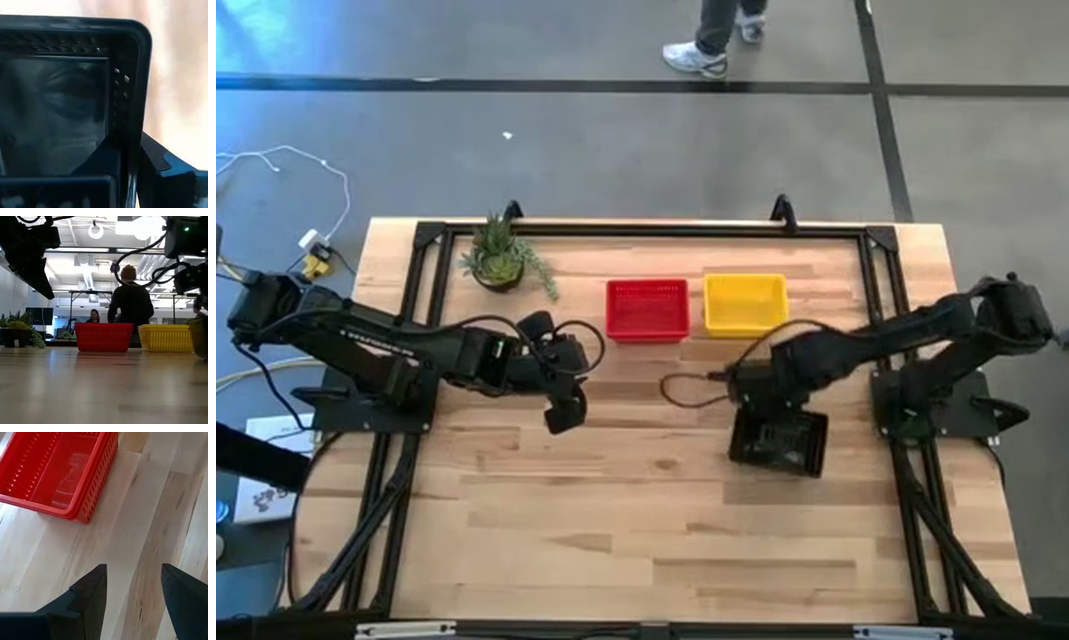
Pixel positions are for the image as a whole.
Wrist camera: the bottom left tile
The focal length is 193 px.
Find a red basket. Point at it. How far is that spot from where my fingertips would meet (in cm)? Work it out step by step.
Where the fingertips would meet: pixel (137, 573), depth: about 11.0 cm
Red basket: pixel (56, 472), depth: about 27.3 cm
Forward = object depth - fingertip depth = 27.3 - 11.0 = 16.3 cm
Right of the fingertips: about -10.0 cm
Down from the fingertips: about -11.5 cm
Straight-line distance = sqrt(forward^2 + right^2 + down^2) = sqrt(16.3^2 + (-10.0)^2 + (-11.5)^2) = 22.3 cm
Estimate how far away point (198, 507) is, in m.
0.233
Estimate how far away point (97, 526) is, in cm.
25.2
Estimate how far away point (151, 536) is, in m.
0.234
